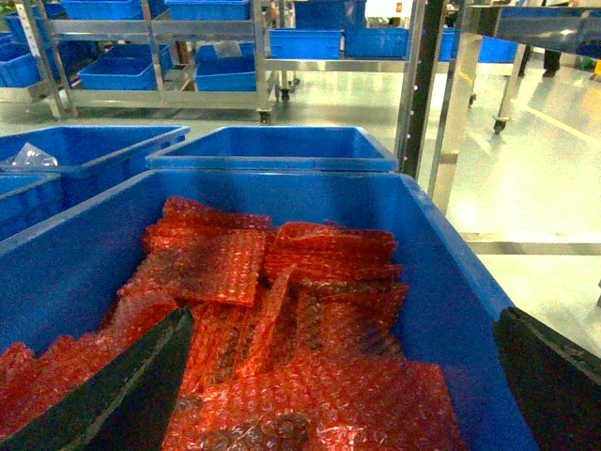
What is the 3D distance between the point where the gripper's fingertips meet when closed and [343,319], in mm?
272

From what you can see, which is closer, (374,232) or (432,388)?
(432,388)

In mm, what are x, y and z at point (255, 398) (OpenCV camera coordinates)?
(-31, 103, 234)

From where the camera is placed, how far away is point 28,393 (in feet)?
0.742

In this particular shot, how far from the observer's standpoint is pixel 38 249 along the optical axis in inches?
11.70

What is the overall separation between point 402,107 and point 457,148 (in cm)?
13.8

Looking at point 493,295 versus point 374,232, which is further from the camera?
point 374,232

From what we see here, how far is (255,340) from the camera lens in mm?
292

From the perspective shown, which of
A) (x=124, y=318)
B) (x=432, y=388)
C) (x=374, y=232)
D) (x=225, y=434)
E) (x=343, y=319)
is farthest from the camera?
(x=374, y=232)

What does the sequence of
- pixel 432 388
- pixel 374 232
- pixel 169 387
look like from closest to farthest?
1. pixel 169 387
2. pixel 432 388
3. pixel 374 232

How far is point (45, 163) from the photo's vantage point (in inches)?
29.90

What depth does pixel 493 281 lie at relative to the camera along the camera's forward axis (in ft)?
0.777

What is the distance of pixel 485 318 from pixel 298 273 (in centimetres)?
21.3

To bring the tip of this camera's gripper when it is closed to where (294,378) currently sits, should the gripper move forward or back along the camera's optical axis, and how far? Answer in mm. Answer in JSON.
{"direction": "forward", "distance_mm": 143}

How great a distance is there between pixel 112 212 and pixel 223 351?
207 mm

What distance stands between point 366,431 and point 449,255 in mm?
135

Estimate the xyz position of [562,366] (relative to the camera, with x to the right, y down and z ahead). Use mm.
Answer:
(53, 27, 77)

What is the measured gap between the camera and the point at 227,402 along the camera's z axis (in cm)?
23.5

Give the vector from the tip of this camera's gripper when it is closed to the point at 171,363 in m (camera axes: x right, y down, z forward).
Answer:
(-0.039, 0.006, -0.016)

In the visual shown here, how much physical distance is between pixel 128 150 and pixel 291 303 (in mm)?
451

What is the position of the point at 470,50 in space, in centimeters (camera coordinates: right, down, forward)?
(28.9, -32.2, 65.6)

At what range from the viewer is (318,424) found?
0.691 feet

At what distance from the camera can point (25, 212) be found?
0.434m

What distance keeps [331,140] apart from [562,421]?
0.901 m

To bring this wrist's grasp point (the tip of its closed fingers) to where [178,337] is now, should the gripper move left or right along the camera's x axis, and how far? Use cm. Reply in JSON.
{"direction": "left", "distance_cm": 3.9}

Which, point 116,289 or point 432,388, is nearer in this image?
point 432,388

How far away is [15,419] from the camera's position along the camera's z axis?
21.2 cm
